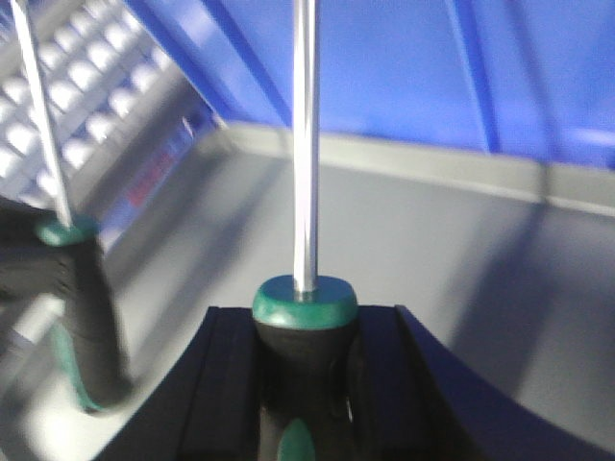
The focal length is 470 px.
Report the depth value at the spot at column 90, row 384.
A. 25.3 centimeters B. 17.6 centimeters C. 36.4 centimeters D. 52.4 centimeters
A
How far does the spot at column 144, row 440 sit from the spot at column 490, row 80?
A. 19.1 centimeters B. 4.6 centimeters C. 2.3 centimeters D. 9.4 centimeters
A
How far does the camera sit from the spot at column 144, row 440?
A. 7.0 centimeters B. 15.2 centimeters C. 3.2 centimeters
A
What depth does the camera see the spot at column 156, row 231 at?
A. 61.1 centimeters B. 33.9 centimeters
B
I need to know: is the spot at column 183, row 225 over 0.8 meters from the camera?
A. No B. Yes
A
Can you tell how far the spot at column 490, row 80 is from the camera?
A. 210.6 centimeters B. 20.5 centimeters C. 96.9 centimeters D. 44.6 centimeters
B
